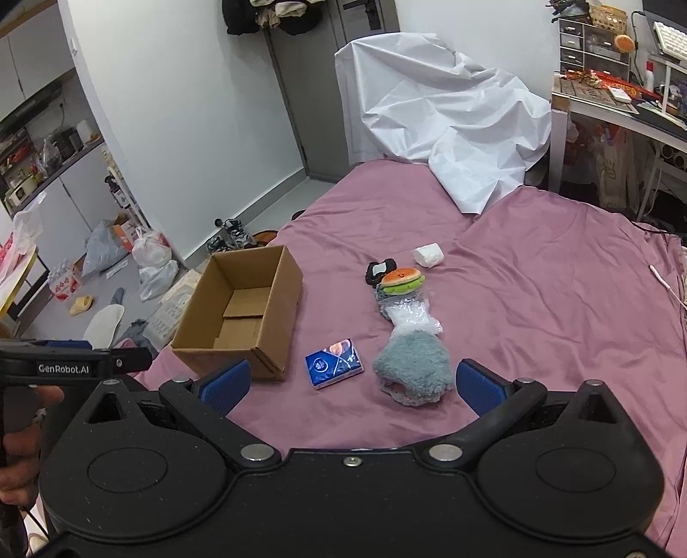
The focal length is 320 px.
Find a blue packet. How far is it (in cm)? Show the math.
Location: (337, 363)
Endpoints: (309, 374), (357, 354)
Size in the image = sqrt((357 - 309)^2 + (374 - 354)^2) = 52 px
Real size: about 7.0 cm
Depth = focal length * real size / size in the image = 320 * 7.0 / 52 = 43.1 cm
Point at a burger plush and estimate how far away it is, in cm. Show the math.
Location: (402, 281)
Endpoints: (383, 289), (421, 273)
Size in the image = sqrt((421 - 383)^2 + (289 - 273)^2) = 41 px
Real size: about 5.8 cm
Depth = focal length * real size / size in the image = 320 * 5.8 / 41 = 45.3 cm
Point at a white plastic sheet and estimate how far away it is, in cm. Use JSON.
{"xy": [418, 101], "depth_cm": 80.0}
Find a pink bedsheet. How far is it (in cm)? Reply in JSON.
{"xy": [545, 289], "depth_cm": 42.7}
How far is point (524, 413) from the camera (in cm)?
6.9
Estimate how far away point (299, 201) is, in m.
1.684
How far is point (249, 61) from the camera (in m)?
1.260
